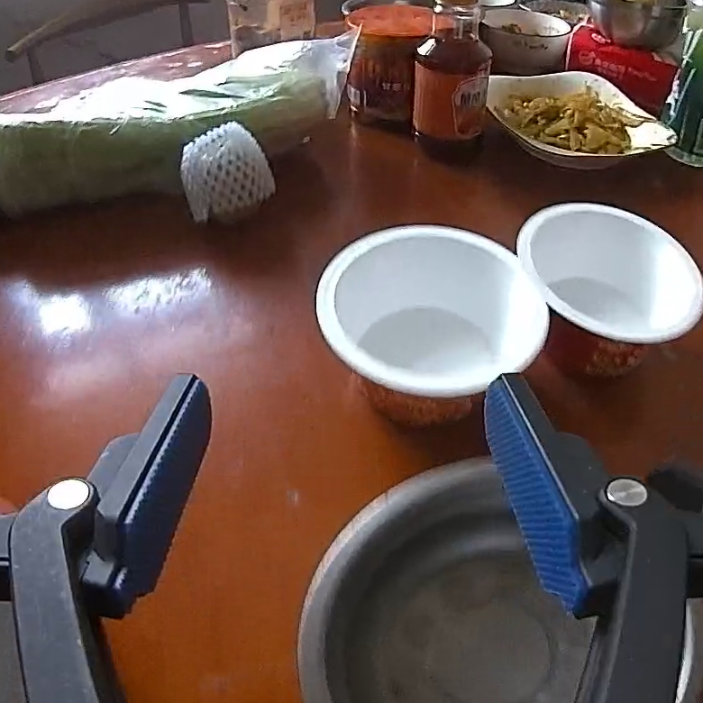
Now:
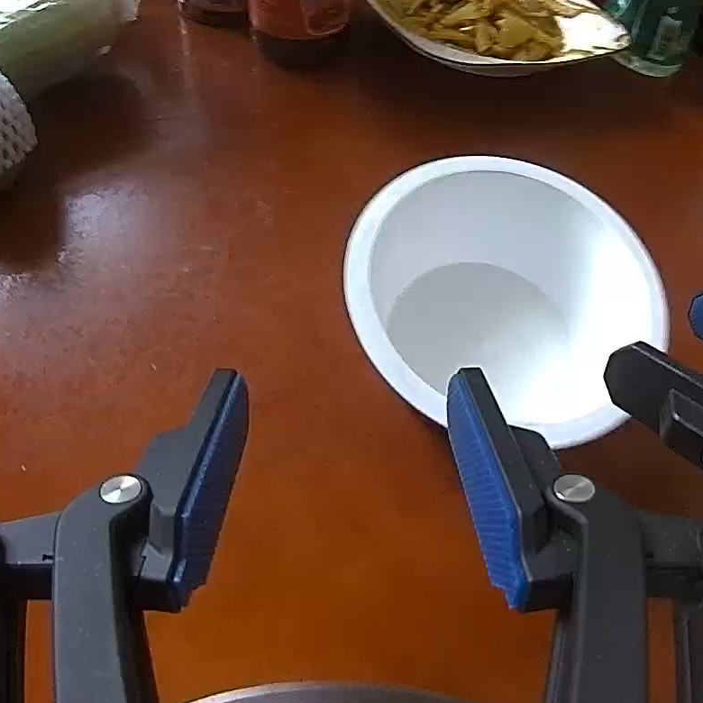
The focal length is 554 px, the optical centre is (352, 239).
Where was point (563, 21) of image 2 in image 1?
[630, 129]
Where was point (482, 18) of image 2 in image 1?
[573, 128]
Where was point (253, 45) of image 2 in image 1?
[414, 143]
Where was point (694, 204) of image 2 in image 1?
out of view
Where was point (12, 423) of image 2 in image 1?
[264, 356]
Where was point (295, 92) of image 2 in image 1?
[448, 176]
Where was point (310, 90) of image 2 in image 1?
[458, 175]
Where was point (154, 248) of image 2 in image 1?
hidden
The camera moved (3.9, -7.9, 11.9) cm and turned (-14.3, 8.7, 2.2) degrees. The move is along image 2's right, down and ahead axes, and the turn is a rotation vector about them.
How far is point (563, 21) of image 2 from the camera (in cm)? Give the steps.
Same point in image 1: (630, 129)
Lens distortion: too large to triangulate
Depth by eye ≈ 34.7 cm
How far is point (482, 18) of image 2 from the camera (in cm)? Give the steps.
Same point in image 1: (573, 128)
Lens distortion: too large to triangulate
Depth by eye ≈ 32.6 cm
